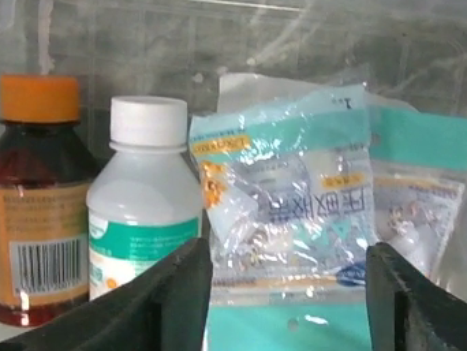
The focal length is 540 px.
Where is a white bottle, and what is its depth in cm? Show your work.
Position in the image: (145, 195)
Edge pixels: (88, 198), (201, 198)
Size in the image = 201 - 88 = 113 px
Physical size: about 4.2 cm
Distance from the camera = focal length * physical size / size in the image = 540 * 4.2 / 113 = 20.1 cm
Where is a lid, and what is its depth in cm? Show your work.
Position in the image: (33, 100)
Edge pixels: (39, 75), (39, 122)
Size in the image = 122 - 75 = 47 px
Physical size: about 1.7 cm
Distance from the camera = focal length * physical size / size in the image = 540 * 1.7 / 47 = 19.5 cm
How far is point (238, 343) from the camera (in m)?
0.21
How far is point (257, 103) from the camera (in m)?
0.23
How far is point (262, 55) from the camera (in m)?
0.22
